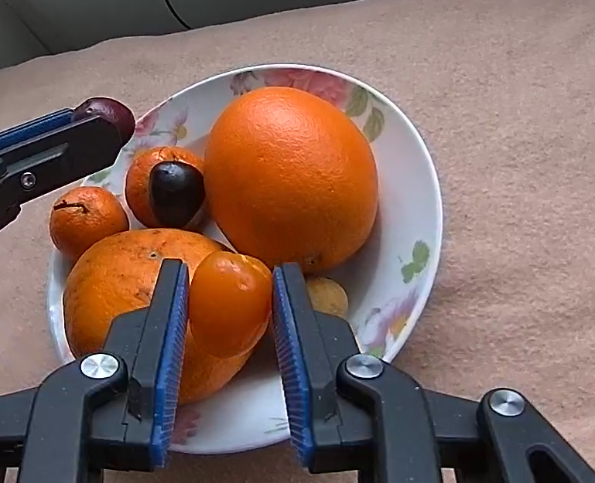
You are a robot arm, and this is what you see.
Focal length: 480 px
The image puts the point at (549, 360) at a depth of 15cm.
Looking through the camera, the point at (86, 73) is about 33cm away.
Of the point at (487, 384) and the point at (79, 367), the one sitting further away is the point at (487, 384).
Measured from the camera, the point at (561, 183) is 18cm away.
Along the camera's viewing axis, the point at (88, 329) is 14cm out.
The point at (241, 155) appears at a camera distance of 16cm.
